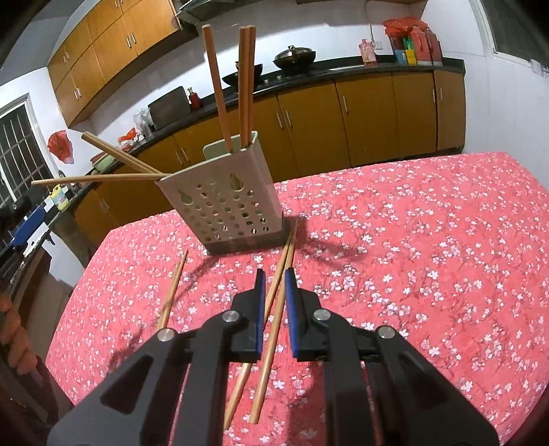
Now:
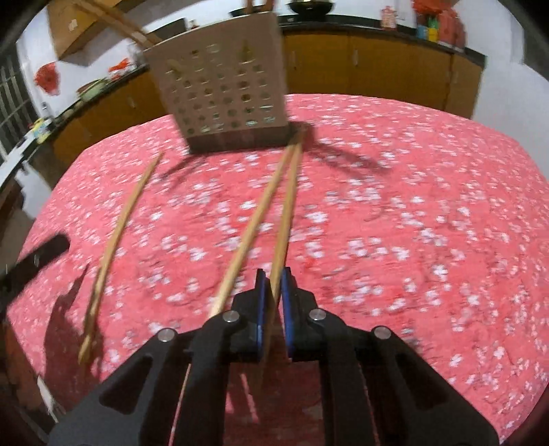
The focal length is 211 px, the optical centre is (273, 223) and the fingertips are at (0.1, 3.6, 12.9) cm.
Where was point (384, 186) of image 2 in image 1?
[360, 273]
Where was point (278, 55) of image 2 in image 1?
[262, 179]
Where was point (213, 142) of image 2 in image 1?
[226, 246]
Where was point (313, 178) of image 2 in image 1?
[303, 275]
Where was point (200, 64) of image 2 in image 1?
[204, 193]
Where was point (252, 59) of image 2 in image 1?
[242, 188]
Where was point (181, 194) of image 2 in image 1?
[208, 293]
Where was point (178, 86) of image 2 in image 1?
[191, 208]
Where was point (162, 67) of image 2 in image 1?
[175, 194]
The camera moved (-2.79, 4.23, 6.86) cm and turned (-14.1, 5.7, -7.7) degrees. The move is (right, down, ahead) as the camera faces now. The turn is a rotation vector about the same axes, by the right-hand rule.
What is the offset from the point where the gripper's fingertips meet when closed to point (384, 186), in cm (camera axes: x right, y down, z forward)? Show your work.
Match in image 1: (360, 273)
Lens distortion: too large to triangulate
Depth ≈ 16.6 cm
Right of the camera ≈ 9.7 cm
Down from the camera ≈ -3.3 cm
From the fingertips = (right, down, depth) - fingertips = (9.7, -3.3, 16.6) - (0.1, 3.6, 12.9) = (9.6, -6.9, 3.7) cm
Is that point where the fingertips would close? no
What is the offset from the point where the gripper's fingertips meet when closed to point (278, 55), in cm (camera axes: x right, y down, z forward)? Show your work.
Match in image 1: (262, 179)
Lens distortion: too large to triangulate
Depth ≈ 13.9 cm
Right of the camera ≈ 0.4 cm
Down from the camera ≈ -14.5 cm
From the fingertips = (right, down, depth) - fingertips = (0.4, -14.5, 13.9) - (0.1, 3.6, 12.9) = (0.3, -18.1, 1.0) cm
Is that point where the fingertips would close? no
